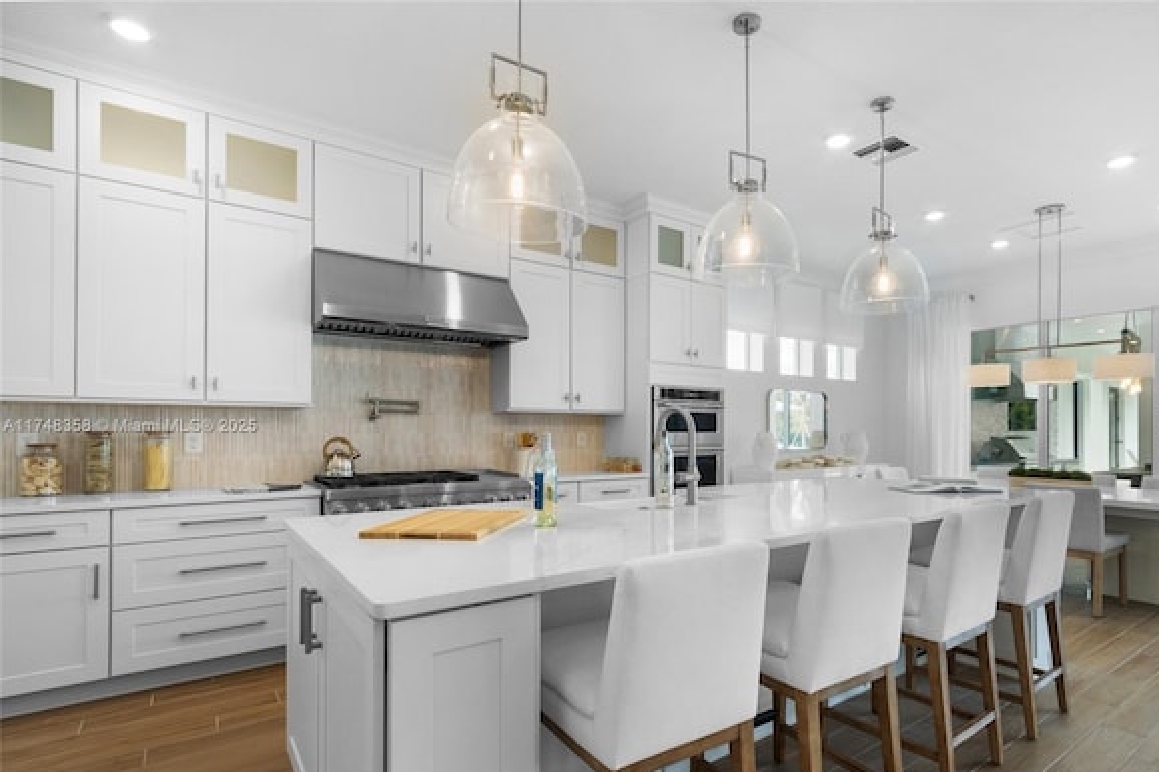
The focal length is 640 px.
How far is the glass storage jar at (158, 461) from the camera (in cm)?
321.5
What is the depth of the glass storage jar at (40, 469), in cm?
292.2
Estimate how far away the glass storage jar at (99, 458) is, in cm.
306.8
